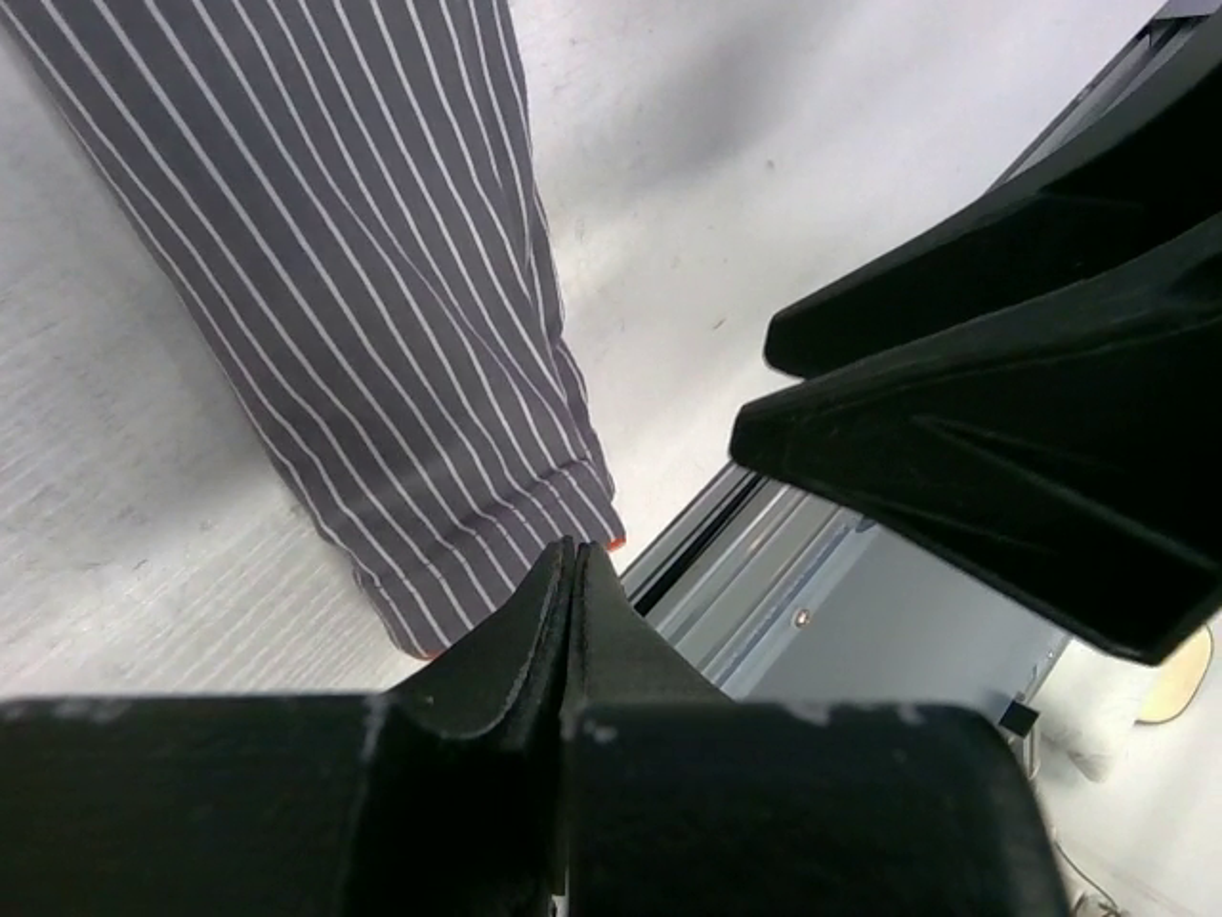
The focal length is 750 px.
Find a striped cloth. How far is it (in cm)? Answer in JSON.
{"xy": [316, 161], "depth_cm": 16.4}
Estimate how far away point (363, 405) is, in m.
0.18
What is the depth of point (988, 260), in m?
0.15
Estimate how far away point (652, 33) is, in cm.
21.3
